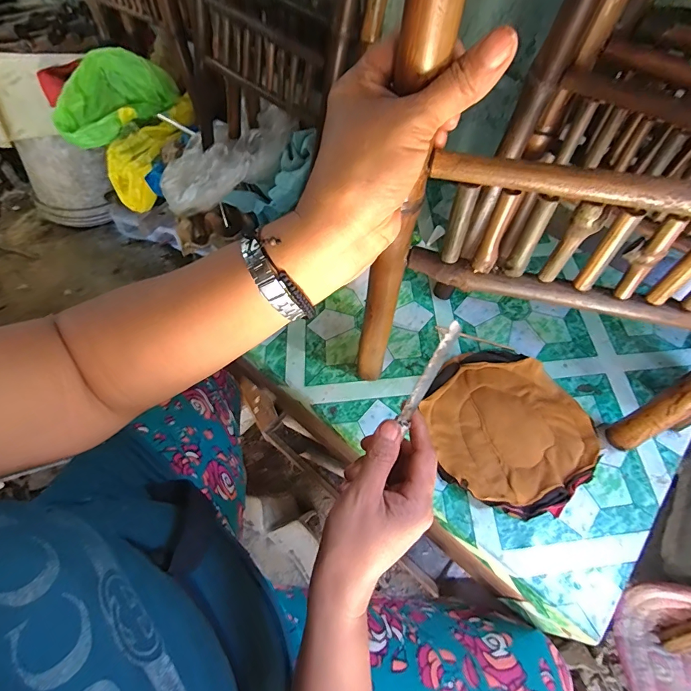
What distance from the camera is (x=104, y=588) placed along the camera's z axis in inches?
9.26

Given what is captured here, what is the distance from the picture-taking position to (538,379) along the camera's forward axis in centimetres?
43.8

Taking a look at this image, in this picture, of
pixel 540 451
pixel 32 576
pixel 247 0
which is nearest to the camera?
pixel 32 576

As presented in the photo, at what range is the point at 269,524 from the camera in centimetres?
57.1

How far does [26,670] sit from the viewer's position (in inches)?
7.23

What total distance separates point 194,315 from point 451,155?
7.23 inches

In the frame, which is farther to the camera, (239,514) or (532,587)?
(239,514)

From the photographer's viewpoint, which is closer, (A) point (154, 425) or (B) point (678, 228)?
(B) point (678, 228)

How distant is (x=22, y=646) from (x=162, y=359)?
15.7 cm

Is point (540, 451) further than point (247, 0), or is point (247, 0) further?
point (247, 0)

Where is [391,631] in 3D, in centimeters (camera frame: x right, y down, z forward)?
(4.7, 29.4, 41.2)

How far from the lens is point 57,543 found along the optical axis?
0.232 m

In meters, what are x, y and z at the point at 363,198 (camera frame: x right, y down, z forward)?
(0.009, -0.074, 0.197)

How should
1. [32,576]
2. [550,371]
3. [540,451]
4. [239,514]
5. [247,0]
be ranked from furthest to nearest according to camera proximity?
[247,0], [239,514], [550,371], [540,451], [32,576]

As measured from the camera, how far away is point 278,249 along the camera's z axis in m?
0.213

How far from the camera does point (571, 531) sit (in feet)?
1.233

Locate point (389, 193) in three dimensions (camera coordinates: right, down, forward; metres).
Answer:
(0.022, -0.076, 0.198)

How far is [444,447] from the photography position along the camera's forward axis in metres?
0.404

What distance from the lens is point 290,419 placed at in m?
0.935

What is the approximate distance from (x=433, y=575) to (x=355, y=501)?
2.228 ft

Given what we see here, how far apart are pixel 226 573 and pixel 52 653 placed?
7.98 inches

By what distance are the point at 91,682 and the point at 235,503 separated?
0.320 metres

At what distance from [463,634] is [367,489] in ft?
0.876
